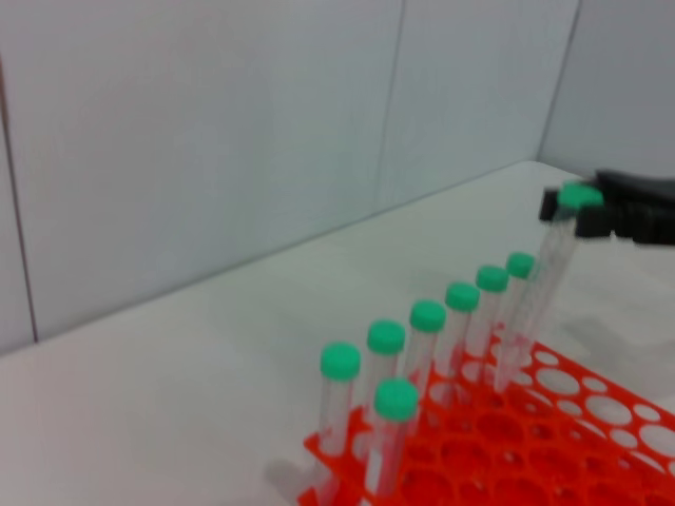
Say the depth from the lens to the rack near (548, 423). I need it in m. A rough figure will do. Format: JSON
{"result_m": 0.40}
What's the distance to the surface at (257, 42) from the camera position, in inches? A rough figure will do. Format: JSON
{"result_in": 21}
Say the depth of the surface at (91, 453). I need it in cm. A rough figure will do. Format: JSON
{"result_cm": 41}
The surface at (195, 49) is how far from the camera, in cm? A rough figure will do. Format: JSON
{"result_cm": 50}
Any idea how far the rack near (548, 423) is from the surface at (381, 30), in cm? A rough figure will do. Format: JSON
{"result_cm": 41}
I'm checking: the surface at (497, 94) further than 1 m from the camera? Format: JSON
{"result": false}
